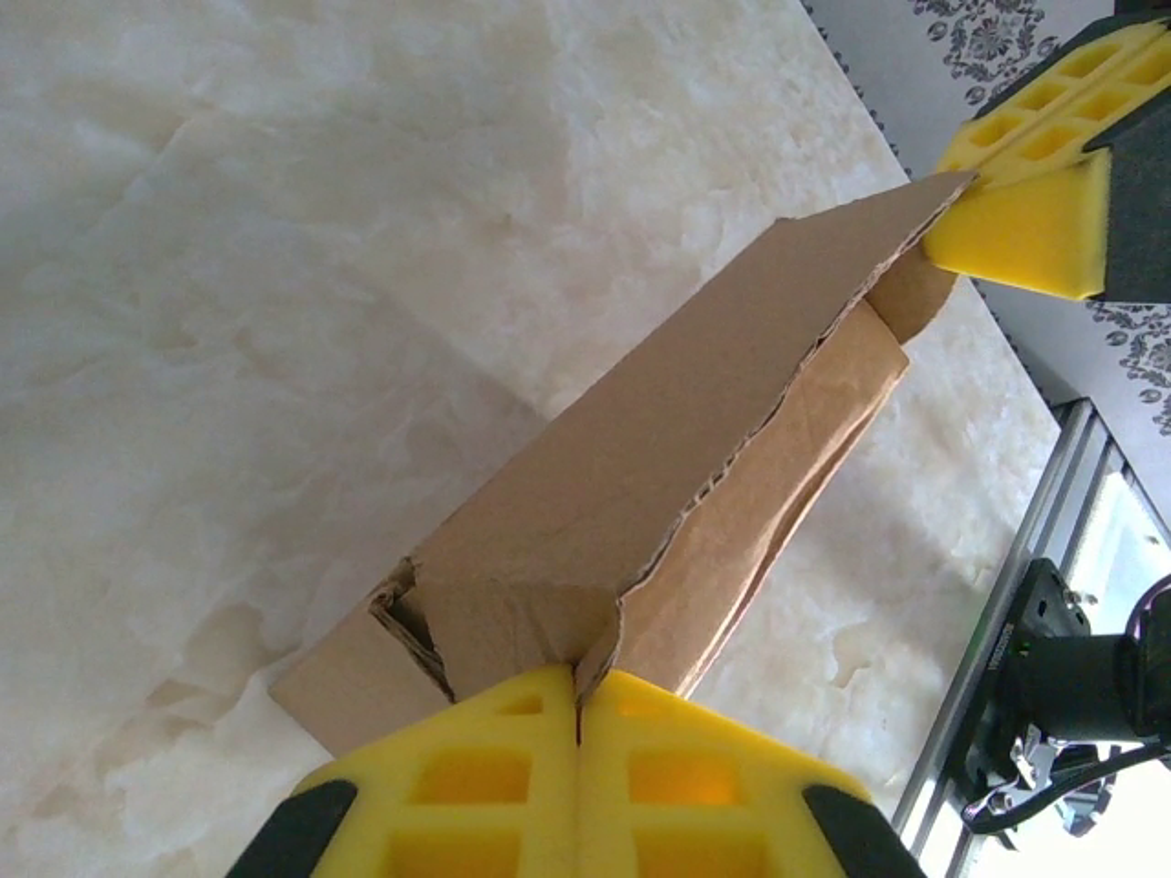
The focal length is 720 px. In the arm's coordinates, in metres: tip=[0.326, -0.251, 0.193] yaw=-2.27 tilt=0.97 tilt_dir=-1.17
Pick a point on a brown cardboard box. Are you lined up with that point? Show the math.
Brown cardboard box: pixel (619, 544)
Going straight down, the gripper lands at: (306, 715)
Error right in the picture ≈ -0.002 m
Error up in the picture ≈ 0.019 m
Picture right, in the arm's axes = (cos(yaw), sin(yaw)) = (cos(-2.27), sin(-2.27)) = (-0.644, -0.765)
Picture up, in the arm's axes = (-sin(yaw), cos(yaw)) = (0.765, -0.644)
Move = error right × picture right + error up × picture up = -0.002 × (-0.644, -0.765) + 0.019 × (0.765, -0.644) = (0.016, -0.011) m
New position = tip + move = (0.326, -0.251) + (0.016, -0.011) = (0.342, -0.262) m
Distance to move = √(0.016² + (-0.011)²) = 0.019 m
Lined up (within 0.02 m)? 0.019 < 0.02, so yes
